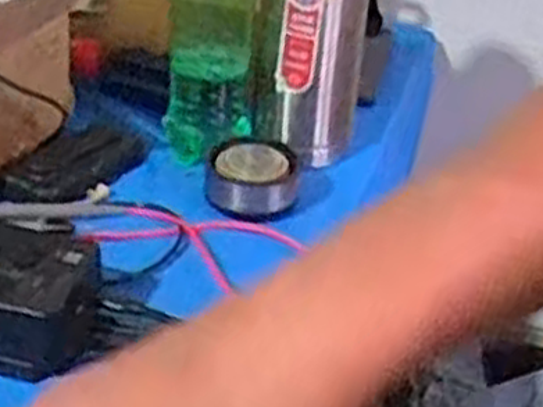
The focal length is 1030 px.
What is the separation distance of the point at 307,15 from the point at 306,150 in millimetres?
108

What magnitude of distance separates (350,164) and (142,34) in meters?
0.195

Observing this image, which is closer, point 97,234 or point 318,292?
point 318,292

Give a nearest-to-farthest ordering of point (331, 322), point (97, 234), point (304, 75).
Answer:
point (331, 322) → point (97, 234) → point (304, 75)

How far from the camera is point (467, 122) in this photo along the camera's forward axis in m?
1.025

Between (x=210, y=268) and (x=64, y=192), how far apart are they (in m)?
0.125

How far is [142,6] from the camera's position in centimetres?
82.2

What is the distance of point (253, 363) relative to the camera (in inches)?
9.98

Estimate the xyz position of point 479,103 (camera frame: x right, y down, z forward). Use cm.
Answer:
(20.7, -10.0, 101.6)

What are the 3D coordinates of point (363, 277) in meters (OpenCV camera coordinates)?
(0.023, 0.018, 0.256)

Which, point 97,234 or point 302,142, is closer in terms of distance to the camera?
point 97,234

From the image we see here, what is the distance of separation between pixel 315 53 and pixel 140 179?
0.507 feet

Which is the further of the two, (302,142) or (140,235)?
(302,142)

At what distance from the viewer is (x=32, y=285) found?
0.560m

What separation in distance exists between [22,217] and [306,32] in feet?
0.758

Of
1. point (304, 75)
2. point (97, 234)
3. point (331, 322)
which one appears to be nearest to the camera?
point (331, 322)

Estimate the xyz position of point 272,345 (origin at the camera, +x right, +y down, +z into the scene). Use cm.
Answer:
(0.0, 3.5, 25.4)

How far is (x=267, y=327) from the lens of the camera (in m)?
0.256

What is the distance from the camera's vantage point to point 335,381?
252mm

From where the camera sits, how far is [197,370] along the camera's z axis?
10.15 inches

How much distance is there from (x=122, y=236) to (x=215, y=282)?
0.247 feet

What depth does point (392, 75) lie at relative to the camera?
93.6 centimetres

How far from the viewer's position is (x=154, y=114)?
33.13 inches
